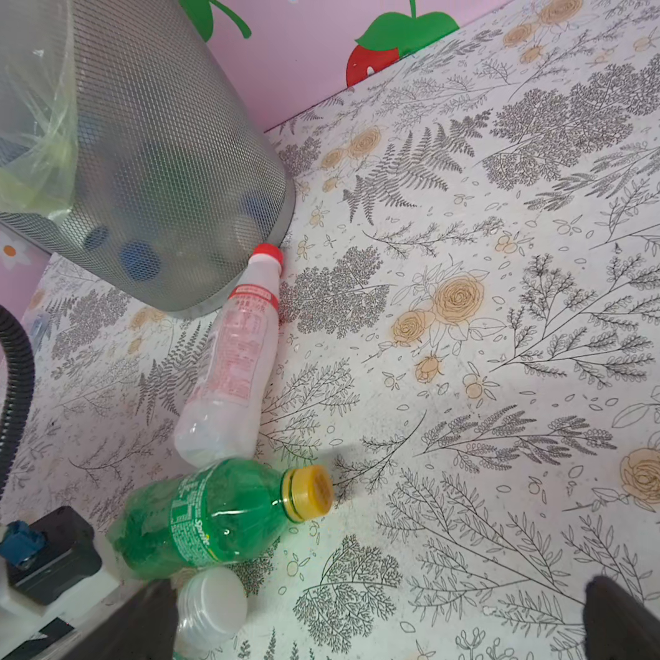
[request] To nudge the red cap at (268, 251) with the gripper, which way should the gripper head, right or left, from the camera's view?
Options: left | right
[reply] left
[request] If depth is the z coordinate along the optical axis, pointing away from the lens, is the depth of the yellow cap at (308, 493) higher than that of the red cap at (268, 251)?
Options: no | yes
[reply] no
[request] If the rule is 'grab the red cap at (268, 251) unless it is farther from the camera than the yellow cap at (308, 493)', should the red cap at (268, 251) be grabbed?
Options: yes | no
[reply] no
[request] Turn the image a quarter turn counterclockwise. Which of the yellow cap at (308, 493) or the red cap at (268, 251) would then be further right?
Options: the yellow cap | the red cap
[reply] the yellow cap
